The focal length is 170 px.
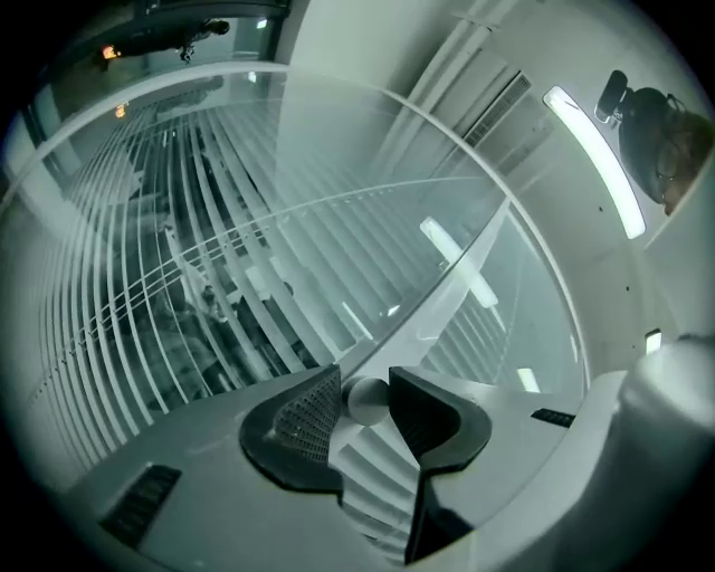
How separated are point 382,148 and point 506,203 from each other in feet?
2.451

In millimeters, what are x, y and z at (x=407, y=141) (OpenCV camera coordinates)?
(146, -456, 432)

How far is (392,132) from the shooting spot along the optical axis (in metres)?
0.424

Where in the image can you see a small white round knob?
(365, 401)

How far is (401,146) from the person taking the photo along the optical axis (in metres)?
0.388

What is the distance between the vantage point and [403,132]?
1.532 ft

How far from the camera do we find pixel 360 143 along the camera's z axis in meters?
0.306

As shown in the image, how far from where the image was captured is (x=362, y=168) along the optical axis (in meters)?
0.264

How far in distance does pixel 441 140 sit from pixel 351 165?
0.825m

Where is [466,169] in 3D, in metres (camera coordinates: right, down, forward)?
(0.470, -0.518, 0.598)

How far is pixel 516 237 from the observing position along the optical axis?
0.550 metres

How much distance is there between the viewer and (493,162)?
4.272 feet

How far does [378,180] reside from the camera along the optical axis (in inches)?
10.49
